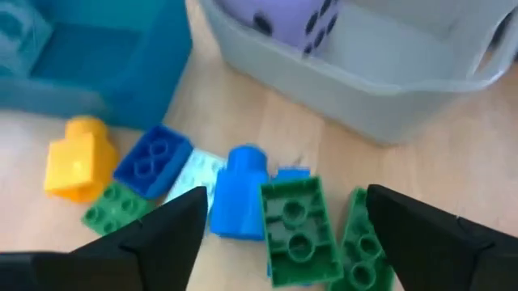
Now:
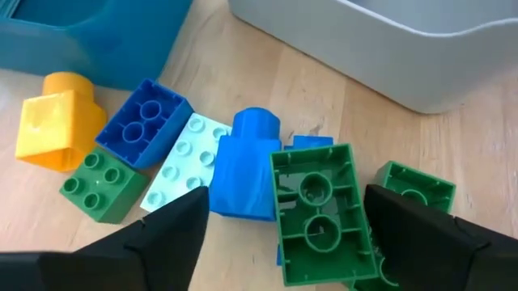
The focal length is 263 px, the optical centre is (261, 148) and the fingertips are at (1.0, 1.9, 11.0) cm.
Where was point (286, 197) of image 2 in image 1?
[272, 219]
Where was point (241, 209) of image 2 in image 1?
[236, 230]
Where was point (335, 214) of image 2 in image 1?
[310, 231]
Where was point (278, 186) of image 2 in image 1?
[266, 210]
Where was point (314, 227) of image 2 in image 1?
[294, 242]
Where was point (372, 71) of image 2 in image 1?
[341, 112]
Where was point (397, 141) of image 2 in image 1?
[364, 169]
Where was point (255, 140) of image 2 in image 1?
[246, 173]
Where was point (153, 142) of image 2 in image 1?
[161, 176]
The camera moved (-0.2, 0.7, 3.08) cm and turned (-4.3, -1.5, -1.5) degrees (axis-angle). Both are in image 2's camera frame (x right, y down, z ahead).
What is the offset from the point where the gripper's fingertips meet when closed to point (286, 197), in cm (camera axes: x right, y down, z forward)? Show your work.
Match in image 1: (272, 219)
Lens distortion: small
With the camera's turn undone = (272, 219) rotated by (4.3, 1.5, 1.5) degrees = (277, 199)
Shift in x = 277 - 286 = -9 px, too small to triangulate
Depth ~ 10.0 cm
Right of the camera = (x - centre x) * depth / focal length = (286 - 261) * 10.0 / 263 = 1.0 cm
Down from the camera = (y - centre y) * depth / focal length = (197 - 148) * 10.0 / 263 = 1.9 cm
From the fingertips = (right, down, depth) - fingertips = (1.0, 1.9, 10.0) - (1.0, 1.9, 11.0) = (0.0, 0.0, -1.0) cm
Is that point where the fingertips would close? yes
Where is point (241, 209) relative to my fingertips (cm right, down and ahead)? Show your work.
Match in image 1: (236, 230)
Lens distortion: small
With the camera's turn undone = (236, 230) rotated by (4.3, 1.5, 1.5) degrees = (242, 208)
Shift in x = 242 - 241 = 1 px, too small to triangulate
Depth ~ 11.8 cm
Right of the camera = (x - centre x) * depth / focal length = (241 - 261) * 11.8 / 263 = -0.9 cm
Down from the camera = (y - centre y) * depth / focal length = (209 - 148) * 11.8 / 263 = 2.7 cm
From the fingertips = (right, down, depth) - fingertips = (-0.9, 2.7, 11.8) - (1.0, 1.9, 11.0) = (-1.9, 0.8, 0.8) cm
Is that point where the fingertips would close? maybe
